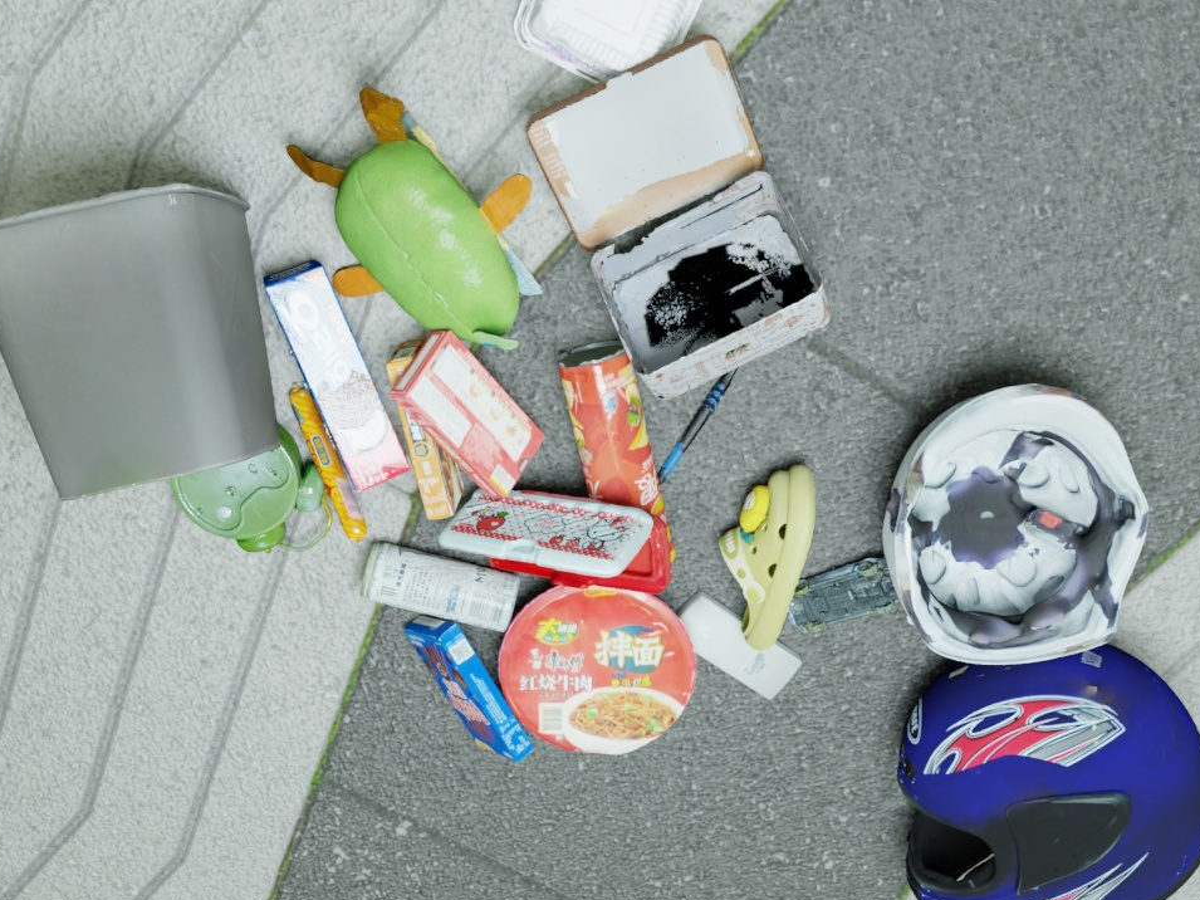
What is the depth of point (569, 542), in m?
0.999
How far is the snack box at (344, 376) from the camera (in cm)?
104.7
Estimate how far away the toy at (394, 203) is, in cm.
99.4
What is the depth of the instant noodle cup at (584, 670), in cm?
114.8
